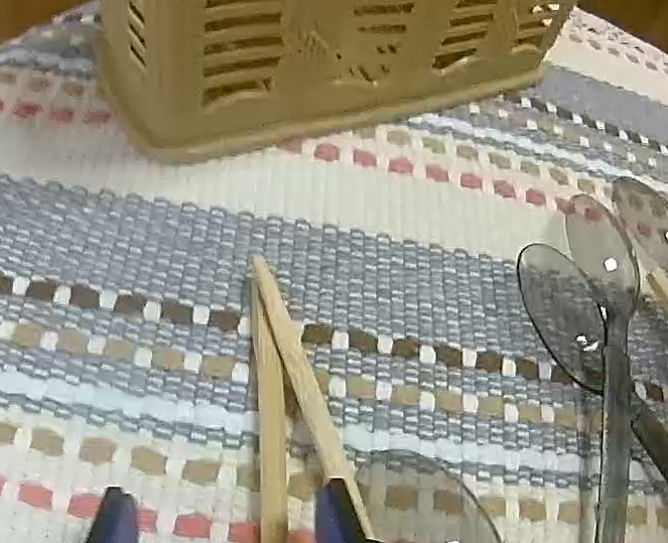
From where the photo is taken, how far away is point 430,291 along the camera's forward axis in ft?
0.608

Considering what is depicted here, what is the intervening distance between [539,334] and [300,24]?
11.6 cm

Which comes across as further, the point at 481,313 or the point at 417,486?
the point at 481,313

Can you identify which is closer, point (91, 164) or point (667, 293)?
point (91, 164)

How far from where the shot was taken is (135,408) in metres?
0.146

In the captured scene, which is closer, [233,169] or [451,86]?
[233,169]

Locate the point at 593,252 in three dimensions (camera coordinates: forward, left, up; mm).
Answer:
(211, -95, 9)

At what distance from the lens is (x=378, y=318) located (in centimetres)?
17.6

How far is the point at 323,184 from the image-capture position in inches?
7.80

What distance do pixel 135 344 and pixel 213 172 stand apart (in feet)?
0.209

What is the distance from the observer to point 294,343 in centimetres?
15.6

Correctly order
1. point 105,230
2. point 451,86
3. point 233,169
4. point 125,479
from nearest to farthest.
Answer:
point 125,479 < point 105,230 < point 233,169 < point 451,86

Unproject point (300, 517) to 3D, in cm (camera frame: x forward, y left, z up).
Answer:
(14.1, 0.7, -5.9)

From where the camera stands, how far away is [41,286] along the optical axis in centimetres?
15.7

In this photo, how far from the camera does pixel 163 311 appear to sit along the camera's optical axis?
16.2 cm

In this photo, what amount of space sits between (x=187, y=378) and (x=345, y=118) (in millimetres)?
107

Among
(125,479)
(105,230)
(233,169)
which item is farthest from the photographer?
(233,169)

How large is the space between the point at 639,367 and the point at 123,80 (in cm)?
19.5

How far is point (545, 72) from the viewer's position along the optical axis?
267 millimetres

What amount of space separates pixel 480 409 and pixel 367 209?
0.071 meters

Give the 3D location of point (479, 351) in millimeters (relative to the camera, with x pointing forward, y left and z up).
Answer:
(177, -43, -22)

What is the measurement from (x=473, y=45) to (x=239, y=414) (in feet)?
0.504

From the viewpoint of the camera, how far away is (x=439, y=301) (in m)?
0.184
